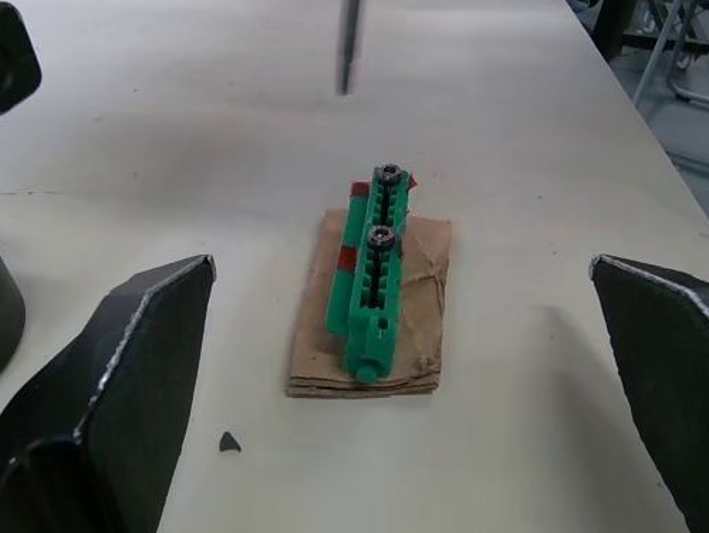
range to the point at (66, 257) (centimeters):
13
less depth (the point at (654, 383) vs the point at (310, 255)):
point at (654, 383)
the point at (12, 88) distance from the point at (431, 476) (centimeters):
8
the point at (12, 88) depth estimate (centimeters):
8
